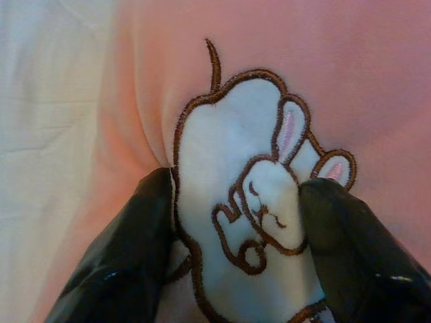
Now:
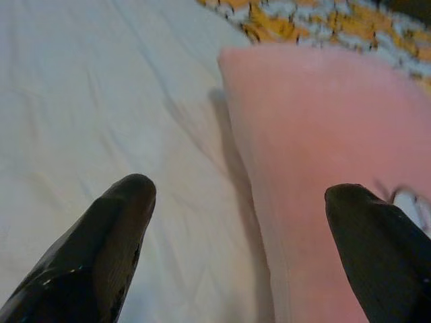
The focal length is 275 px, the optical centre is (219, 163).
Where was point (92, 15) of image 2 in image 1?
out of view
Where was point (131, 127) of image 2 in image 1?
out of view
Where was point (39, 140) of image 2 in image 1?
out of view
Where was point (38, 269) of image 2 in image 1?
on the gripper
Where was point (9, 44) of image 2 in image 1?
out of view
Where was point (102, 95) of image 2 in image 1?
out of view
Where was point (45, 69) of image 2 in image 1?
out of view
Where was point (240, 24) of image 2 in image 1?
out of view
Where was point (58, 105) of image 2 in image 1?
out of view
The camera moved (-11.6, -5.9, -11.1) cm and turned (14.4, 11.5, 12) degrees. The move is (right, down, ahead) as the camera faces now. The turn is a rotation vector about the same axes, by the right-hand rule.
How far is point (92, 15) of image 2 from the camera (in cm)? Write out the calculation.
Match in image 1: out of view, so can't triangulate
Estimated depth ≈ 53.2 cm
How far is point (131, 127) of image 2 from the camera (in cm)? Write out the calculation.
Match in image 1: out of view, so can't triangulate
Estimated depth ≈ 35.1 cm
